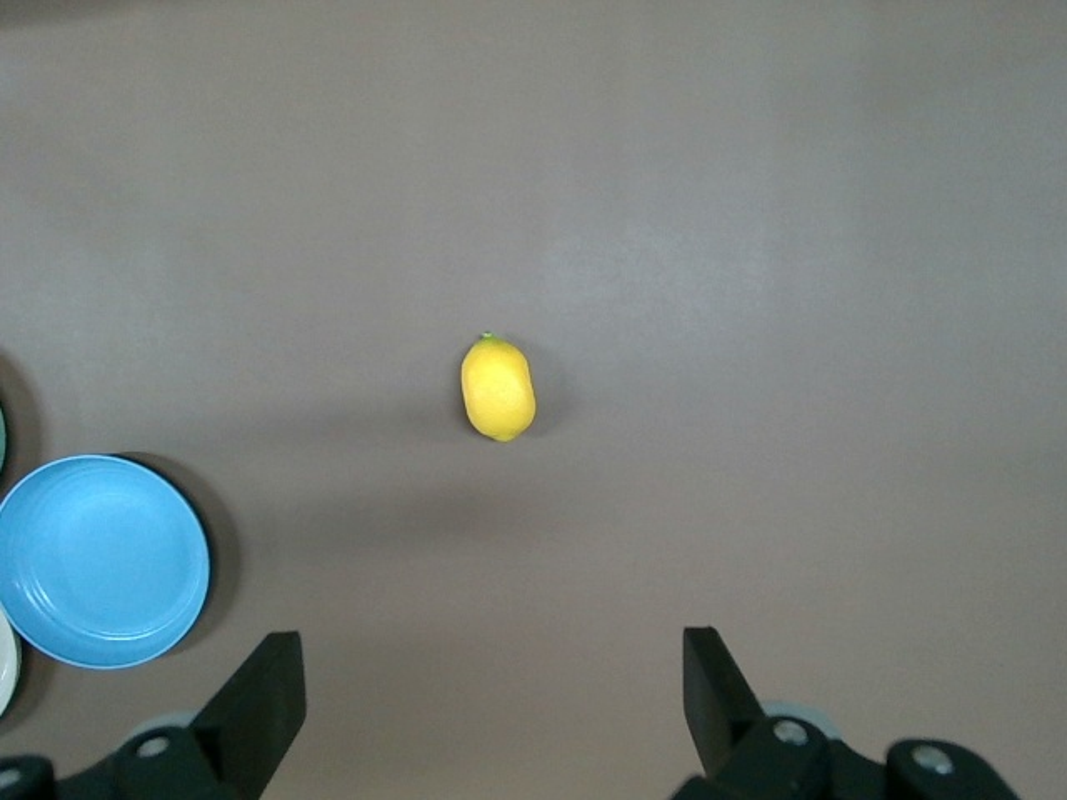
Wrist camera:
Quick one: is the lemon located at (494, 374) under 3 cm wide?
no
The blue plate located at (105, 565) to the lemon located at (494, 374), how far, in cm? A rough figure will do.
around 41 cm
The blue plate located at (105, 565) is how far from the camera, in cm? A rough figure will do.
around 59 cm
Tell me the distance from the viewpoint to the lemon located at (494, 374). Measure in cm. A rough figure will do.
around 51 cm
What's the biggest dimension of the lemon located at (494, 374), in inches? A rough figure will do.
around 4 in
